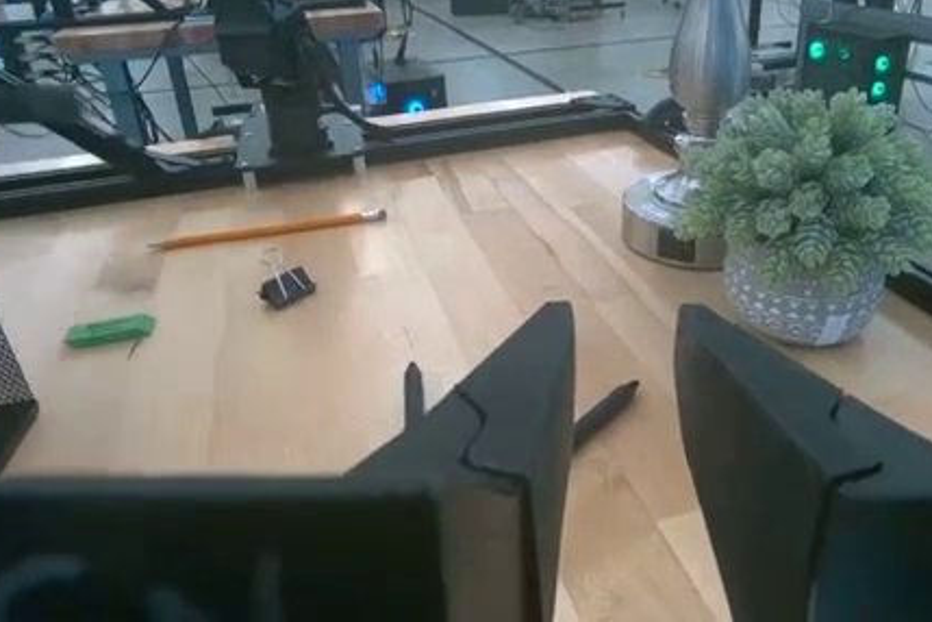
**Please say whether the binder clip at (287, 288) lies to the right of the robot's hand. Answer in JSON.**
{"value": false}

**How far in the gripper's pointing direction does the binder clip at (287, 288) lie beyond the fingertips? I need it in centimetres. Answer in JSON.**
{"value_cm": 35.8}

